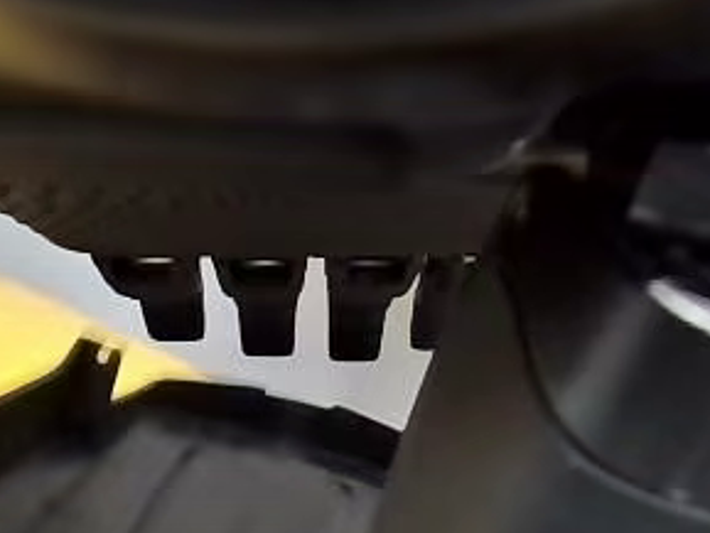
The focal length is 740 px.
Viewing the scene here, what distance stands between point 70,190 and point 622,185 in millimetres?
49

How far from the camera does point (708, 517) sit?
0.193 ft

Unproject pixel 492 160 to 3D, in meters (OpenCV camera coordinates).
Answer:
(0.012, -0.009, 0.067)

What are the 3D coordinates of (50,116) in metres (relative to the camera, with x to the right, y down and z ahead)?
(-0.024, -0.011, 0.061)

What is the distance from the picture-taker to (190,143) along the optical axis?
0.204 ft

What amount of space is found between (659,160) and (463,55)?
1.9 cm

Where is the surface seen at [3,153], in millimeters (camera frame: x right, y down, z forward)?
(-30, -9, 64)

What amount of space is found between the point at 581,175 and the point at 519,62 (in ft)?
0.045

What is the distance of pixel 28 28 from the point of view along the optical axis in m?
0.054

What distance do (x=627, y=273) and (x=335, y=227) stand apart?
0.107 ft

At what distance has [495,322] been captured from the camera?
0.226ft

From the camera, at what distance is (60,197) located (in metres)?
0.074

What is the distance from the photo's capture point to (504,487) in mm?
65

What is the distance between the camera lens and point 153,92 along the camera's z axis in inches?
2.28

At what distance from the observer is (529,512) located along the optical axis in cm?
6.3

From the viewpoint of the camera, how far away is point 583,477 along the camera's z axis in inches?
2.39

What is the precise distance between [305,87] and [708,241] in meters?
0.034

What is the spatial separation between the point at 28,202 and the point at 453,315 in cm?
4.4
